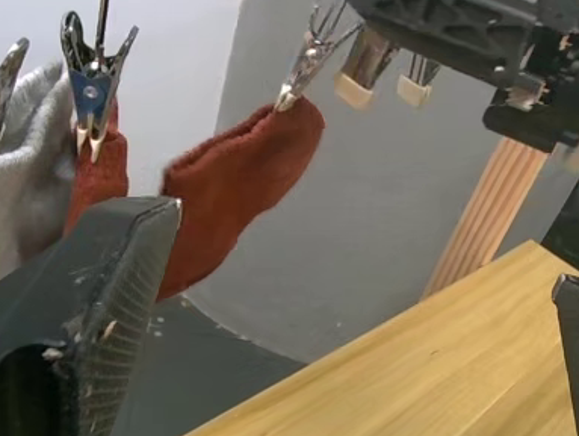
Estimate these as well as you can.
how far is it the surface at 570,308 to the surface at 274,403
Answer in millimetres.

~314 mm.

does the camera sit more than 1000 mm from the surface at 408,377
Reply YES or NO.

NO.

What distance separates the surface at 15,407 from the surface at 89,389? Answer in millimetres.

~7 mm.

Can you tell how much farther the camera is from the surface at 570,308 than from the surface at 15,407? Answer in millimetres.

~31 mm.

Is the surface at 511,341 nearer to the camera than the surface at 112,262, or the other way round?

The surface at 112,262.

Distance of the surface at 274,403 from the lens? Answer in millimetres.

~383 mm.

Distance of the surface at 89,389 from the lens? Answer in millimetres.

~65 mm.

